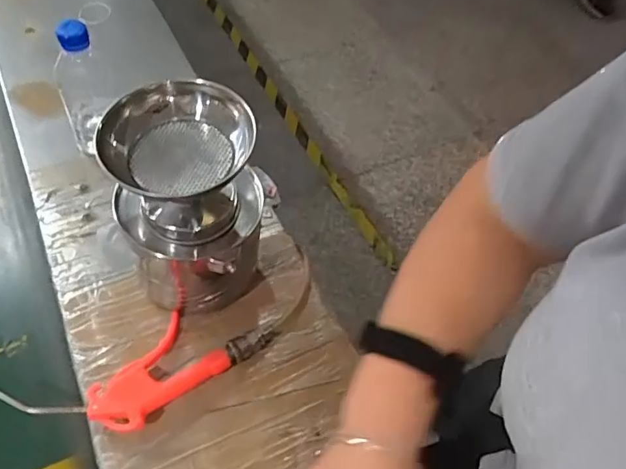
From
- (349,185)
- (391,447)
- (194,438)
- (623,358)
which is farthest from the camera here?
(349,185)

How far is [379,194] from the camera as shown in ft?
5.61

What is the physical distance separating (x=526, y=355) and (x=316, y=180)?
148.2 centimetres

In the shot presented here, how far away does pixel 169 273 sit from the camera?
472mm

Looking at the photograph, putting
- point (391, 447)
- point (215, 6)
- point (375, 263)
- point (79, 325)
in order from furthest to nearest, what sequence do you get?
point (215, 6), point (375, 263), point (79, 325), point (391, 447)

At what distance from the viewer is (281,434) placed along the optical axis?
0.46 metres

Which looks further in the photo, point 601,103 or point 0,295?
point 0,295

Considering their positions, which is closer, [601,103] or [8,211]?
[601,103]

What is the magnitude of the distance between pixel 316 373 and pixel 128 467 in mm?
198

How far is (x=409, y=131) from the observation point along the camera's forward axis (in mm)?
1937

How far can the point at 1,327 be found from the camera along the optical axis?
20.07 inches

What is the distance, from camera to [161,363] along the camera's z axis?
0.48 meters

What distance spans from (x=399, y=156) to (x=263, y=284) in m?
1.45

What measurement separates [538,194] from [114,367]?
1.304ft

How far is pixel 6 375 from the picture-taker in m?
0.48

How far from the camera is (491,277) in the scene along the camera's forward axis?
13.07 inches

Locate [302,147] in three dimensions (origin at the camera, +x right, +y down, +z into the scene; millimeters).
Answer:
(-43, -306, 1790)

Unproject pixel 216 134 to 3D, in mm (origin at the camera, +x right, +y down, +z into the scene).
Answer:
(-87, -88, 439)

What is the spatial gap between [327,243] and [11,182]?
1036 mm

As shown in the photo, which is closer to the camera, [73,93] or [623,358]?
[623,358]

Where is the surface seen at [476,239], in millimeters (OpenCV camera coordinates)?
(101, 4, 323)

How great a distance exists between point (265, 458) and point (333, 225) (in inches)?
46.87

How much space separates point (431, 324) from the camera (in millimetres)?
347
